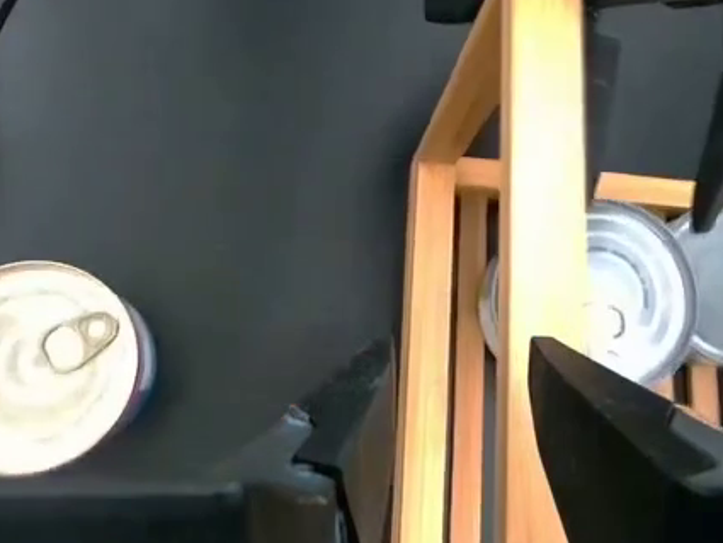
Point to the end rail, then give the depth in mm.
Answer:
[541, 171], 137 mm

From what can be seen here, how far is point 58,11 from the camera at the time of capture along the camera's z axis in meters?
0.32

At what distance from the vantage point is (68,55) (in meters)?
0.31

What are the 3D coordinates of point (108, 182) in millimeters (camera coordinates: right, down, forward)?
(-134, -47, 300)

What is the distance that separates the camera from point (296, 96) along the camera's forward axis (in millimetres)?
319

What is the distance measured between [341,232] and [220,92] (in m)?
0.11

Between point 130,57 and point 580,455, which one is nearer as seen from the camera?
point 580,455

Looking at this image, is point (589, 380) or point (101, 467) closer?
point (589, 380)

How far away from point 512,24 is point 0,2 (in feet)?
0.99

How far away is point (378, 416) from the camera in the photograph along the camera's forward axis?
0.281 feet

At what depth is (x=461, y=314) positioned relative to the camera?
0.29m

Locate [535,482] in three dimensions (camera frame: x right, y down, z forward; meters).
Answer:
(0.039, 0.047, 0.117)

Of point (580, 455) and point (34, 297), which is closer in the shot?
point (580, 455)

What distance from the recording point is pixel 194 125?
0.31 m

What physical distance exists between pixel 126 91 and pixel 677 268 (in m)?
0.30

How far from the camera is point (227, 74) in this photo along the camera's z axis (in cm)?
31.8

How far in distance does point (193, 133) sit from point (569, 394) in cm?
27.7

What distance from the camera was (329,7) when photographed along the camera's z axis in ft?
1.09
